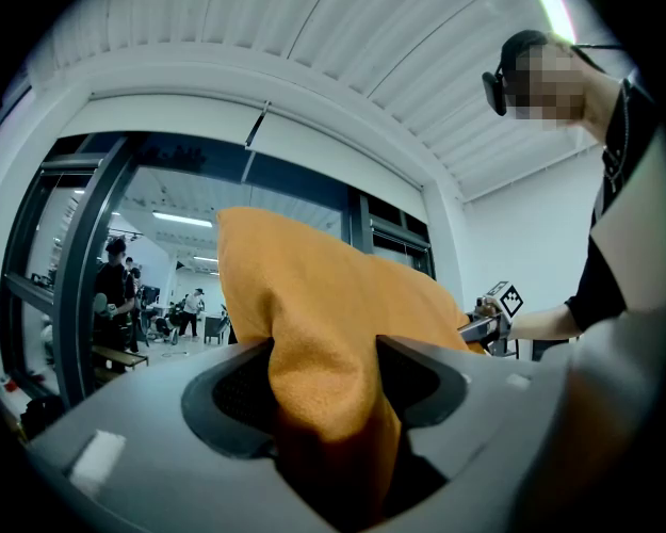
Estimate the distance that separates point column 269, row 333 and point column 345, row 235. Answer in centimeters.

116.7 centimeters

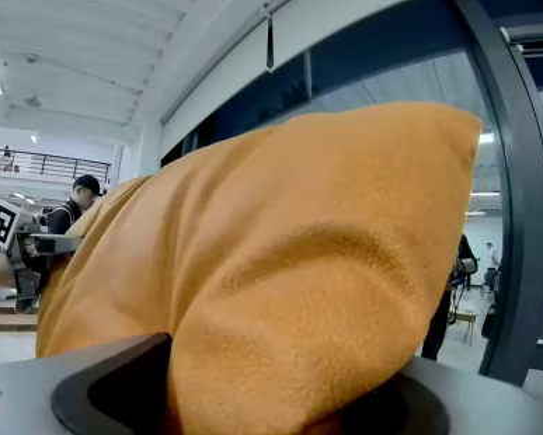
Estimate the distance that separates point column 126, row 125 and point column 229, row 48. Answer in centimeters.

234.7 centimeters

